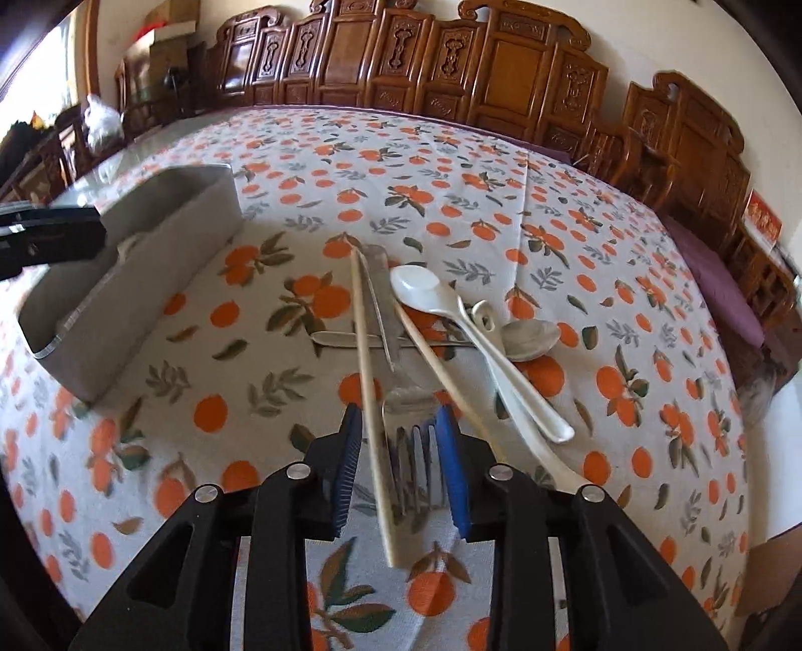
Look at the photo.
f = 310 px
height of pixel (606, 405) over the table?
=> Its height is 0.0 cm.
